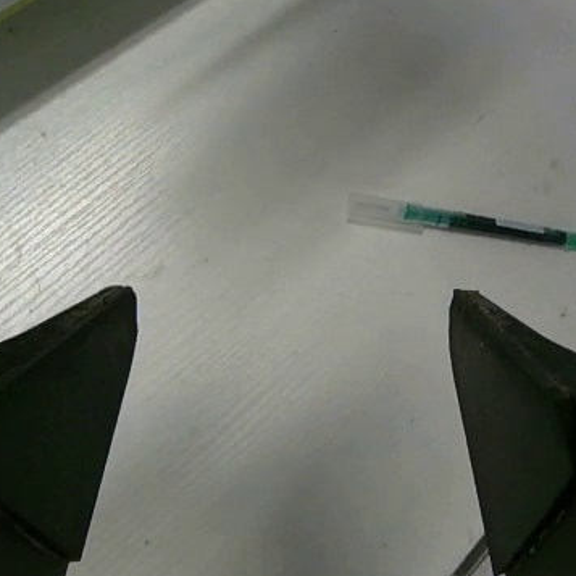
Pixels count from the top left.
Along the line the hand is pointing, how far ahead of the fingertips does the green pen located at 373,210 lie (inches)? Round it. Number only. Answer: 6
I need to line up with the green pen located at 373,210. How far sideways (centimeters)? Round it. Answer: 4 to the right
